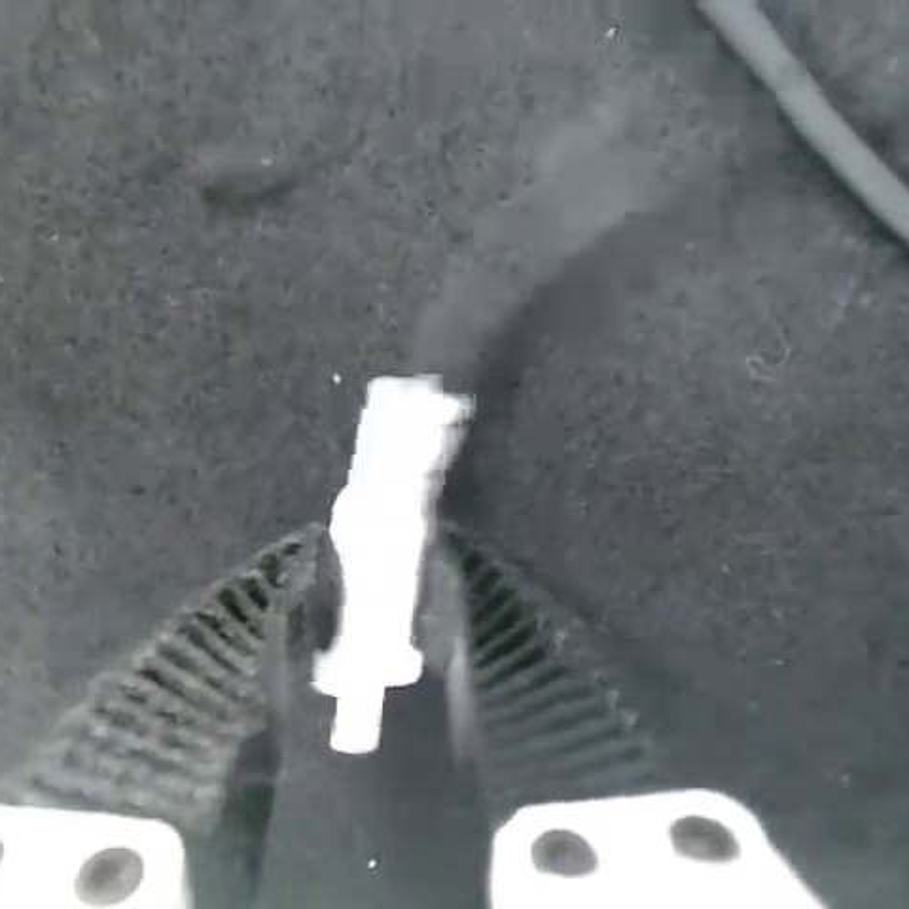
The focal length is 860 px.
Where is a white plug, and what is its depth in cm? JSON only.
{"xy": [396, 466], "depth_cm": 11.3}
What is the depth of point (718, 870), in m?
0.074
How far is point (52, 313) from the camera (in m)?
0.131
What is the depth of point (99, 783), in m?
0.085
